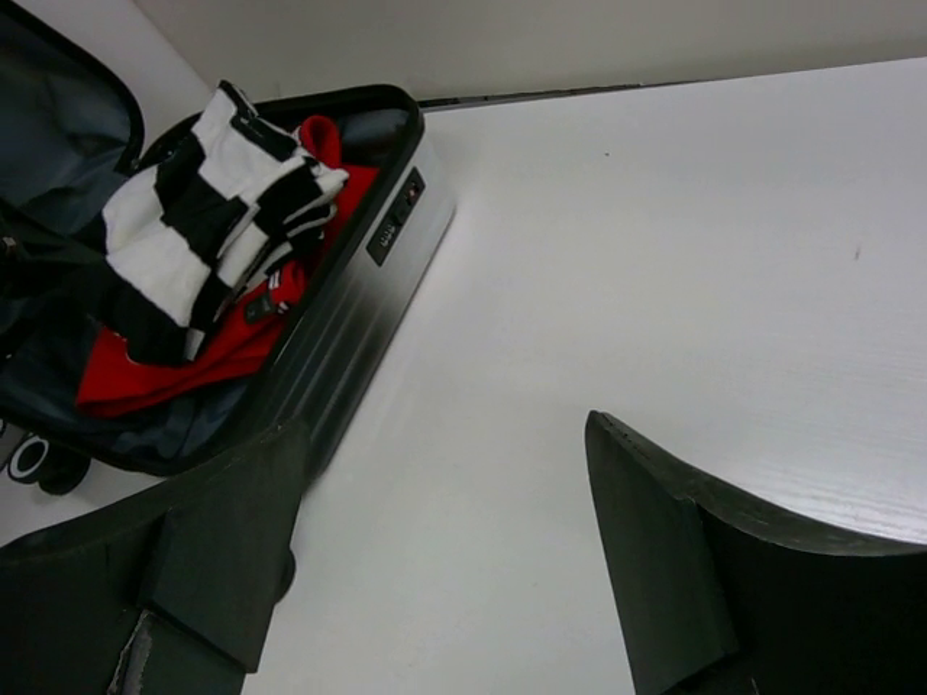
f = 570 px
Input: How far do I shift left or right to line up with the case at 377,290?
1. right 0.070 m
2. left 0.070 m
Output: 2
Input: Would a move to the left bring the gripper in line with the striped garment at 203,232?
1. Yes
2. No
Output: 1
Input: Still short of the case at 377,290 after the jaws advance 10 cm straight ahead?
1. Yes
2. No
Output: 1
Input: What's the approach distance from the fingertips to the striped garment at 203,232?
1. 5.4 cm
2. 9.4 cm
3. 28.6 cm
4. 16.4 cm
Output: 3
